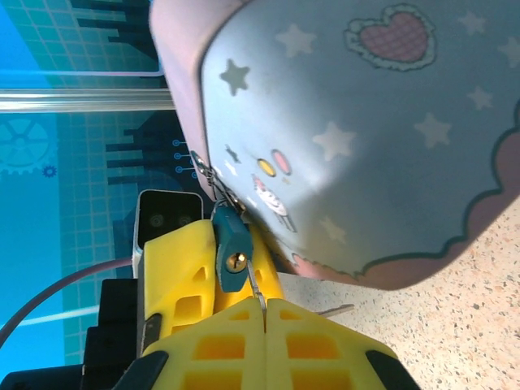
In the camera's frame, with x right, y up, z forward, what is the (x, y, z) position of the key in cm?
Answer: (-0.3, -3.1, 11.5)
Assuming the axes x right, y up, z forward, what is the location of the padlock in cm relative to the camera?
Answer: (-1.1, -1.6, 11.2)
